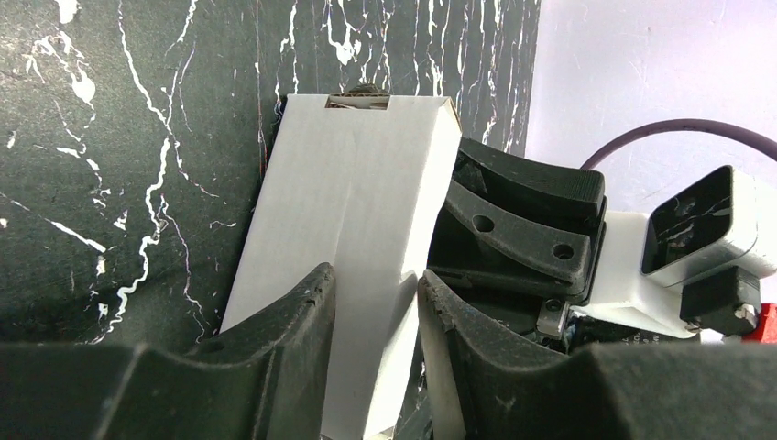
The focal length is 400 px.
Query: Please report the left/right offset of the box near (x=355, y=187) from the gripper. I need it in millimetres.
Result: left 8
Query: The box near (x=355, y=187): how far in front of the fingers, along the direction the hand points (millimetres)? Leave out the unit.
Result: 28
